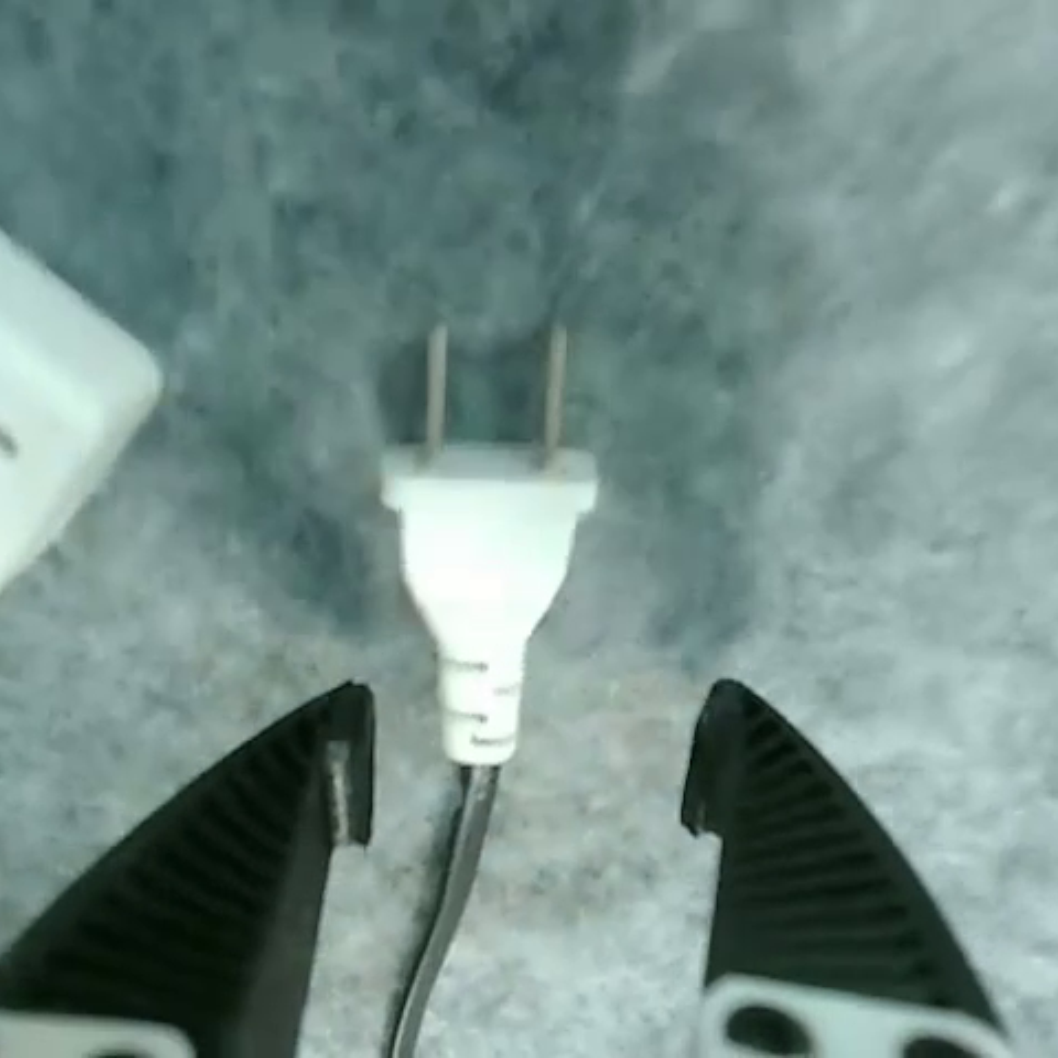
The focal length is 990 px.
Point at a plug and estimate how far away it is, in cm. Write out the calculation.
Position in the image: (490, 512)
Edges: (402, 546), (571, 546)
Span in pixels = 571 - 402 = 169 px
True span: about 1.9 cm
Depth = focal length * true span / span in pixels = 990 * 1.9 / 169 = 11.1 cm
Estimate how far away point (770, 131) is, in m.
0.10
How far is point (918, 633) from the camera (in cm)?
12.7
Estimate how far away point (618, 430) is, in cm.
11.6
